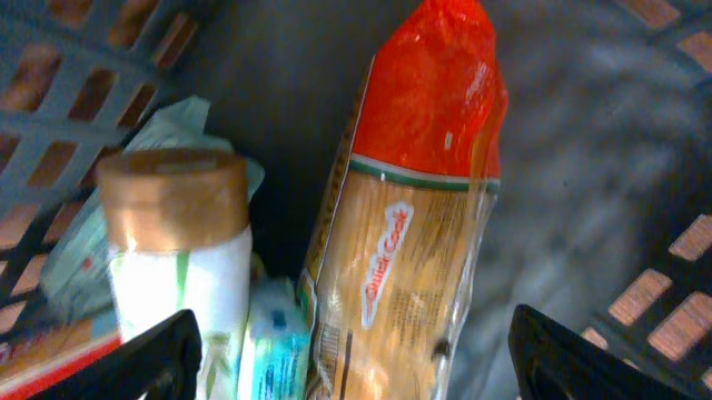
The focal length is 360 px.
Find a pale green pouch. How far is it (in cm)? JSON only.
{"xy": [183, 127], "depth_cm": 18.0}
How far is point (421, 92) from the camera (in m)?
0.125
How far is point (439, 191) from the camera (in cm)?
12.9
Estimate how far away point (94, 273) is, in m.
0.162
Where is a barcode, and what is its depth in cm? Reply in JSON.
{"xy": [332, 345], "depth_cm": 13.8}
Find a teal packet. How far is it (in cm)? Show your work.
Location: (273, 350)
Endpoints: (245, 336), (310, 344)
Span in pixels = sqrt((310 - 245)^2 + (344 - 336)^2) = 65 px
Real span: about 2.4 cm
Distance from the camera = focal length * real span / span in pixels = 360 * 2.4 / 65 = 13.3 cm
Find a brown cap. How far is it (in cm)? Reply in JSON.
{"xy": [178, 245], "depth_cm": 11.6}
